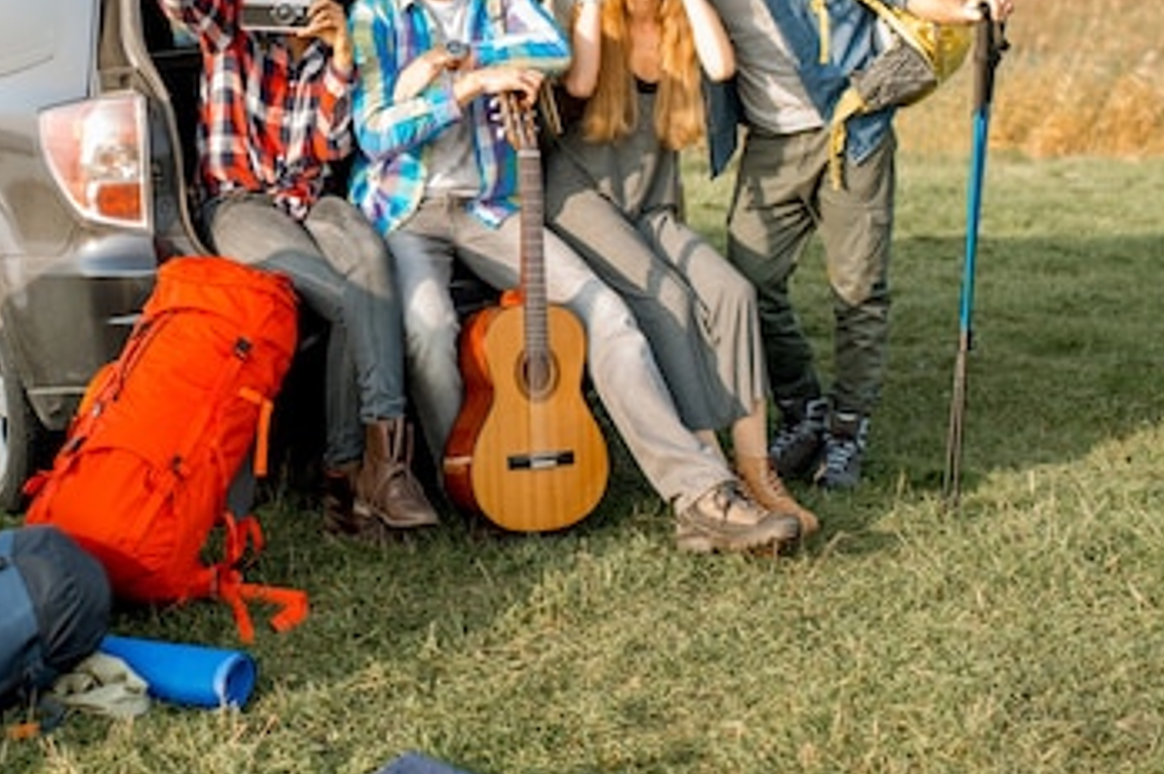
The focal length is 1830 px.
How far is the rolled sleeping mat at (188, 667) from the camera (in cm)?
361.9
